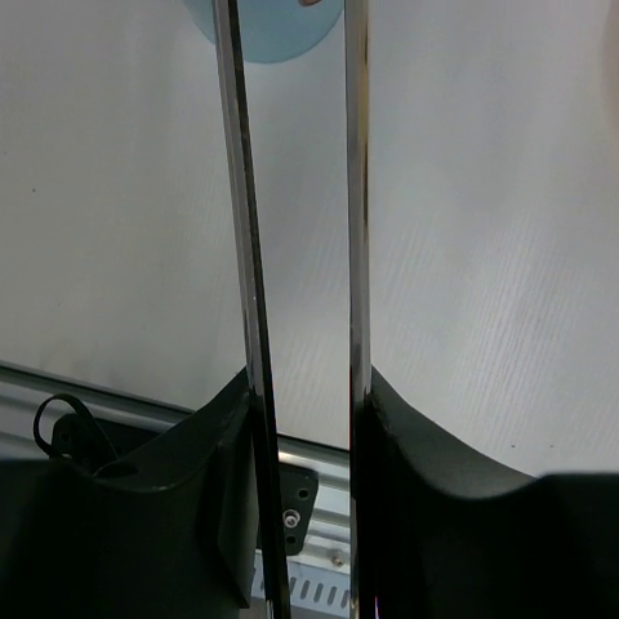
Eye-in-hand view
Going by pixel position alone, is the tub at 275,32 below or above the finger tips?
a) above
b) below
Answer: a) above
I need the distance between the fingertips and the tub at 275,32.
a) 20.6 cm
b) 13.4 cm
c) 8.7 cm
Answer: a) 20.6 cm
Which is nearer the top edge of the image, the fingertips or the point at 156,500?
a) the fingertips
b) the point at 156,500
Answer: a) the fingertips
